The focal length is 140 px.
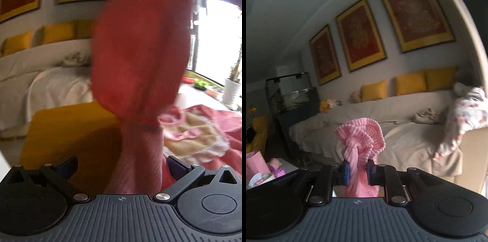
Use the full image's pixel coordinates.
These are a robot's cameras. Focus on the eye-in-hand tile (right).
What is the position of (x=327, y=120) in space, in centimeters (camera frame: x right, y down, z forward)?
(-70.1, -1.4, 239.9)

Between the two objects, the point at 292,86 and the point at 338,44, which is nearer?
the point at 338,44

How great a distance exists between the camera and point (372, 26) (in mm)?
1615

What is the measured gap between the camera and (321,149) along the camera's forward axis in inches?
64.70

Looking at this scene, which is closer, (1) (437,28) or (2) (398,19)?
(1) (437,28)

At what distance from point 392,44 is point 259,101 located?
496.6 cm

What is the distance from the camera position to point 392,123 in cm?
147.1

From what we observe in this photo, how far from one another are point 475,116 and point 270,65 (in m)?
4.472

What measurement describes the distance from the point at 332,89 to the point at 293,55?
5.783 feet

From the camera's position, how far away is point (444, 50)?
1.214 m

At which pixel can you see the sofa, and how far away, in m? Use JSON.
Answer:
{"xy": [402, 130], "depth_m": 1.192}

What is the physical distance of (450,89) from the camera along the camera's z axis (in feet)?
3.930

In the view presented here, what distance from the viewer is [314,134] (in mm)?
1930

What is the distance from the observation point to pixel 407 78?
1537mm

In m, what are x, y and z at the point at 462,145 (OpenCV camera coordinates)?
(0.554, 0.132, 0.652)

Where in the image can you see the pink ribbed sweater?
(360, 137)

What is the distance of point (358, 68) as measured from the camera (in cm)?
200.0

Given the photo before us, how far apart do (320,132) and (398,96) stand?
1.209 m

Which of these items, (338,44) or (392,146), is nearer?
(392,146)
